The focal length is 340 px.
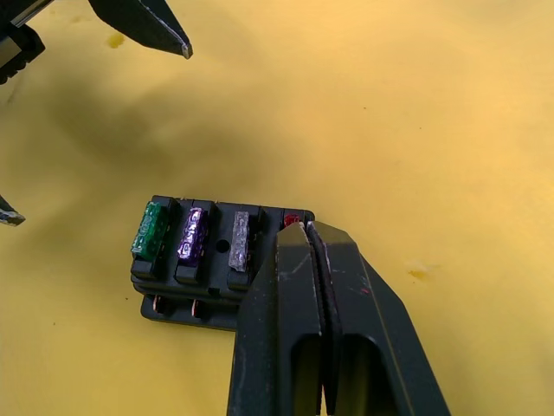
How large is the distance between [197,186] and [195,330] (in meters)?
0.065

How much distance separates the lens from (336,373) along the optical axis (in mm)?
63

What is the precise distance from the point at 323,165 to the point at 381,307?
4.23 inches

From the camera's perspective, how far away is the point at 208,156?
0.554 feet

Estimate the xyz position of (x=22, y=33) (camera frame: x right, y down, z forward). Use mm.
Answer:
(-103, -69, 135)

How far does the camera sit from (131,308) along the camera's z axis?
0.460 ft

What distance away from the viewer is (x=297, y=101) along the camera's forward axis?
0.181 metres

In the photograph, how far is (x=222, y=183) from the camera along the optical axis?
16.3 centimetres

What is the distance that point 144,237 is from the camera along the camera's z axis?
0.125m

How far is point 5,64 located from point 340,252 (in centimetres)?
15.5

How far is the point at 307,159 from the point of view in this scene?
0.546ft

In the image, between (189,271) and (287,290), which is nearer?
(287,290)

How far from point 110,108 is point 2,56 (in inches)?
2.05

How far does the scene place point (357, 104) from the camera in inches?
7.05

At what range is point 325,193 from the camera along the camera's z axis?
15.9 centimetres

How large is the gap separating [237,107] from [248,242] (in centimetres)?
8.5

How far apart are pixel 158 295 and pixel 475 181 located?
147mm

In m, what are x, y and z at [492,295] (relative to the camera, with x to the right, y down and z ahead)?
(0.084, 0.035, 0.135)

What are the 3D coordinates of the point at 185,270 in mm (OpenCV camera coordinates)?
(-34, 23, 123)

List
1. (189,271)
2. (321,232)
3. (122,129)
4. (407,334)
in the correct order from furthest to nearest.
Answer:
(122,129), (189,271), (321,232), (407,334)

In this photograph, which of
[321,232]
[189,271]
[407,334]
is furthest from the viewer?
[189,271]

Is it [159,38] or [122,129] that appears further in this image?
[122,129]

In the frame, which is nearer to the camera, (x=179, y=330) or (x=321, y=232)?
(x=321, y=232)
